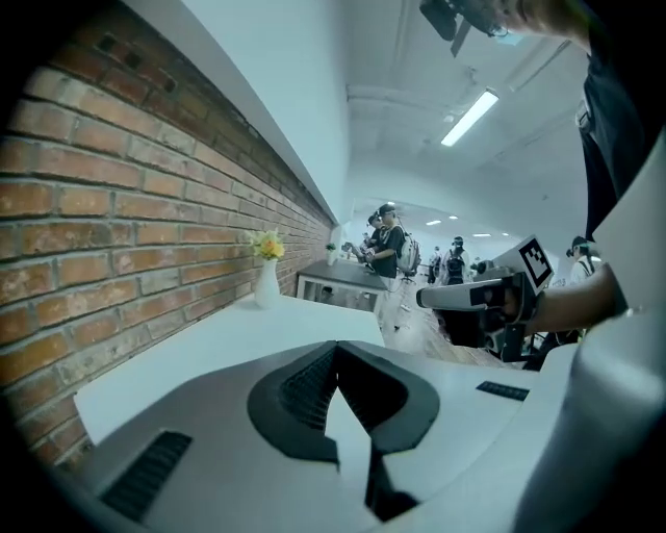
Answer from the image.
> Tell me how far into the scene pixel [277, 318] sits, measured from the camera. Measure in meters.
0.537
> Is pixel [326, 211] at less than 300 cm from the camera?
yes
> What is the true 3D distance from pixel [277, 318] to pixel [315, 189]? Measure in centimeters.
93.1
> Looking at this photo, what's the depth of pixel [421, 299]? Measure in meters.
0.173
